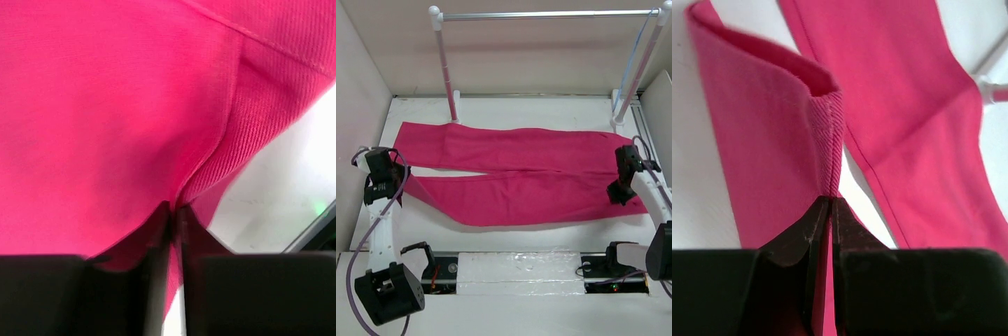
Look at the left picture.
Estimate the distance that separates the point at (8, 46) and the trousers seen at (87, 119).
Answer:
4.8 centimetres
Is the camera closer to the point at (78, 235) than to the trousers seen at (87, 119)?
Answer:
Nope
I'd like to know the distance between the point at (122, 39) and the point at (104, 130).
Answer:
4.9 centimetres
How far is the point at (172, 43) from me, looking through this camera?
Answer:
13.3 centimetres
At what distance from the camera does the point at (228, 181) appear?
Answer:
17.5 centimetres
